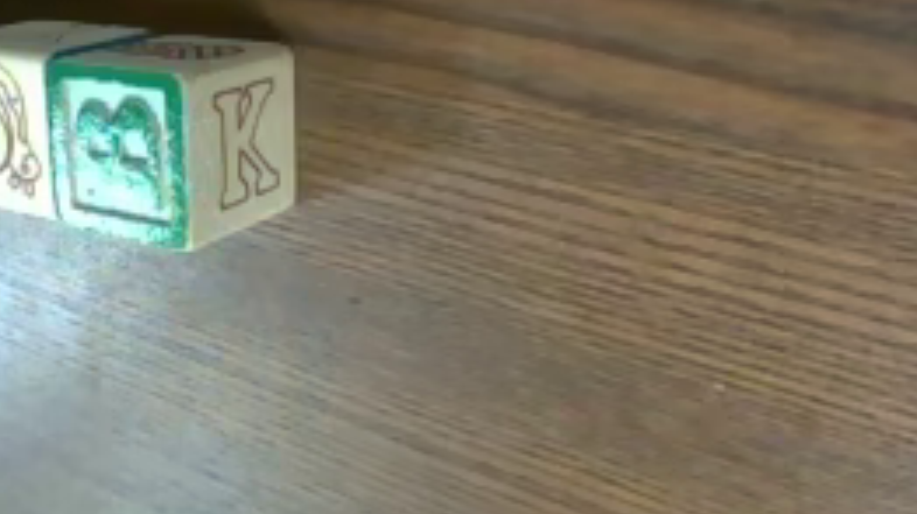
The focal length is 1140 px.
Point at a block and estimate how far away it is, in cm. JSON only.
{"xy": [169, 103], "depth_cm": 17.6}
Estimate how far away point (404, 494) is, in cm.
21.1
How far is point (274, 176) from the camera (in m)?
0.20
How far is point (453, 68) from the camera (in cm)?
18.5
